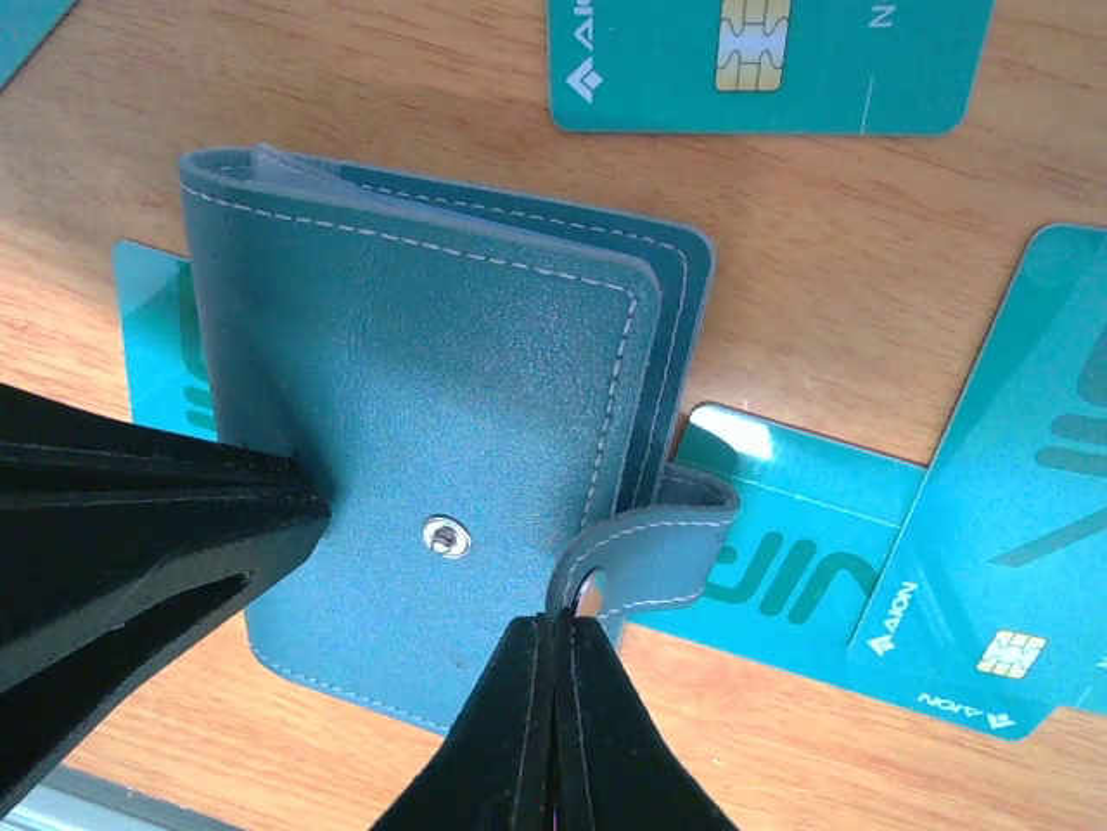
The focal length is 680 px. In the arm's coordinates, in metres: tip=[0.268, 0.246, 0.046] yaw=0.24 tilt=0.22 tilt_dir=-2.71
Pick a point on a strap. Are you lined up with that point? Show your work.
Strap: pixel (644, 551)
Going straight down, the gripper lands at: (572, 582)
Offset right in the picture ~ 0.011 m
Offset up in the picture ~ 0.008 m
Picture right, in the arm's axes = (cos(yaw), sin(yaw)) = (cos(0.24), sin(0.24)) = (0.971, 0.238)
Picture up, in the arm's axes = (-sin(yaw), cos(yaw)) = (-0.238, 0.971)
Move = offset right * picture right + offset up * picture up = 0.011 * (0.971, 0.238) + 0.008 * (-0.238, 0.971) = (0.009, 0.010) m
New position = tip + move = (0.268, 0.246) + (0.009, 0.010) = (0.277, 0.256) m
Distance to move = sqrt(0.009**2 + 0.010**2) = 0.013 m
Lined up (within 0.02 m)? 0.013 < 0.02, so yes
